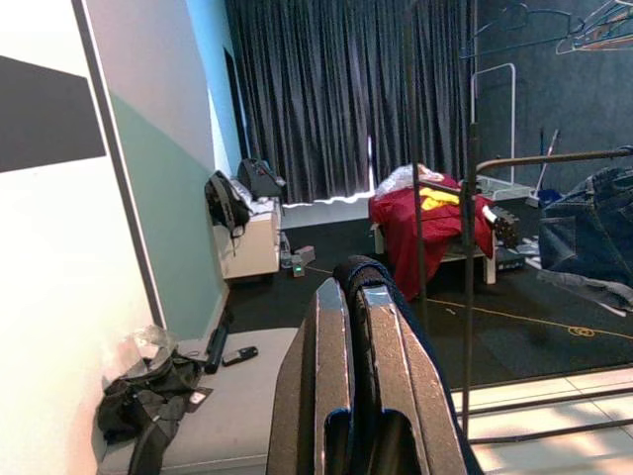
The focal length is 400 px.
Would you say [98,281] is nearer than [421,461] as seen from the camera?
No

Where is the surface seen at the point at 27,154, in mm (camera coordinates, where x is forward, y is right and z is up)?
(810, -594, 163)

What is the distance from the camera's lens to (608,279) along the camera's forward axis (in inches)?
37.31

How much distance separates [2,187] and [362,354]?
89.0 centimetres

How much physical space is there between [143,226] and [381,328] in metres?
1.394

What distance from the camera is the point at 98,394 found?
3.098 ft

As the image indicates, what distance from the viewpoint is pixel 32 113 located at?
838mm

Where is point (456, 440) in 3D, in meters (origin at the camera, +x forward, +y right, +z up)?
(0.061, 0.021, -0.031)

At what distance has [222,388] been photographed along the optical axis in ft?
3.522

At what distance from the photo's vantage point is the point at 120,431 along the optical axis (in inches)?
36.50

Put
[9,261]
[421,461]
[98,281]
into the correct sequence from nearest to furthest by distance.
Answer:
1. [421,461]
2. [9,261]
3. [98,281]

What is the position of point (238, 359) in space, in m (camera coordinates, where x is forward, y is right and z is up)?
(1.183, -0.238, -0.369)

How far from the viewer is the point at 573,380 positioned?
1425mm

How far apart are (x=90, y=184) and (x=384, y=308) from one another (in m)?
1.148

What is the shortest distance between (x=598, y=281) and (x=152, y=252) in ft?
4.334

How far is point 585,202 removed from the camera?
96.2 centimetres

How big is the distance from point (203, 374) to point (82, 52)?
37.57 inches

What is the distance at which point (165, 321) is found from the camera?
1401mm

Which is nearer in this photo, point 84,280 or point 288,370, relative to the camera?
point 288,370

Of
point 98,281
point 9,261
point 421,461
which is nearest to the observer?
point 421,461

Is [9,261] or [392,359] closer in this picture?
[392,359]

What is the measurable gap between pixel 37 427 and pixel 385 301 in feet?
3.044

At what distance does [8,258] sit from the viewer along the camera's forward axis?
730mm
